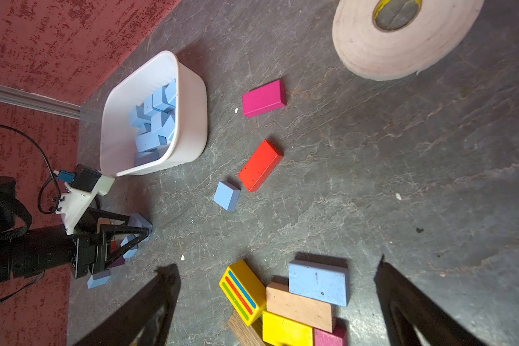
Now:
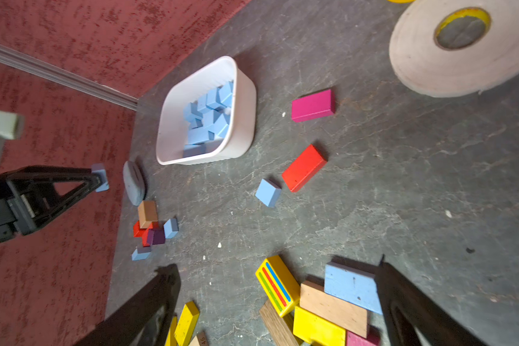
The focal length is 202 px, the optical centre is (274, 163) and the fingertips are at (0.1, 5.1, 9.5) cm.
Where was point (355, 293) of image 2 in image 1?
[318, 289]
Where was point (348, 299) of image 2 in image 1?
[313, 295]
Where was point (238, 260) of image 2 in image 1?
[203, 271]
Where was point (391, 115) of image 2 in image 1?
[339, 102]
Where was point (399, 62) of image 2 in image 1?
[343, 47]
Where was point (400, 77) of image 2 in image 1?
[345, 62]
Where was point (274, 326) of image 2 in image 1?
[244, 335]
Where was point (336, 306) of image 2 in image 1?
[301, 305]
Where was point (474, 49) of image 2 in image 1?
[409, 29]
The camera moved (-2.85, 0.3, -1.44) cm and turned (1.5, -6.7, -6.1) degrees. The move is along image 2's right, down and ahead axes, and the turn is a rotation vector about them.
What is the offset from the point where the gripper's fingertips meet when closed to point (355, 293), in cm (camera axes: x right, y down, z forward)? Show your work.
Match in image 1: (318, 289)
Lens distortion: small
Corrected for the turn = (318, 289) rotated by (-1.5, 6.7, 6.1) degrees = (330, 306)
Shift in x = 330 − 355 = -25 px
Pixels from centre = 330 − 274 = 56 px
Depth = (focal length × move right − pixels from centre × move ahead) / shift = (202 × (-2.85) − 56 × (-1.44)) / (-25) = (-575.7 − (-80.64)) / (-25) = -495.06 / (-25) = 19.8 cm
Right of the camera ≈ 7.9 cm
Down from the camera ≈ 11.9 cm
Offset = (right, down, depth) − fingertips = (7.9, 11.9, 19.8) − (0.1, 5.1, 9.5) = (7.8, 6.8, 10.3) cm
Is that point where the fingertips would close? no
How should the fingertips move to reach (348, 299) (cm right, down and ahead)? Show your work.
Match in image 1: (313, 295)
Lens distortion: small
Corrected for the turn = (313, 295) rotated by (-1.5, 6.7, 6.1) degrees = (324, 311)
Shift in x = 324 − 348 = -24 px
Pixels from centre = 324 − 274 = 50 px
Depth = (focal length × move right − pixels from centre × move ahead) / shift = (202 × (-2.85) − 50 × (-1.44)) / (-24) = (-575.7 − (-72)) / (-24) = -503.7 / (-24) = 21.0 cm
Right of the camera ≈ 7.7 cm
Down from the camera ≈ 13.2 cm
Offset = (right, down, depth) − fingertips = (7.7, 13.2, 21.0) − (0.1, 5.1, 9.5) = (7.6, 8.1, 11.5) cm
Is that point where the fingertips would close? no
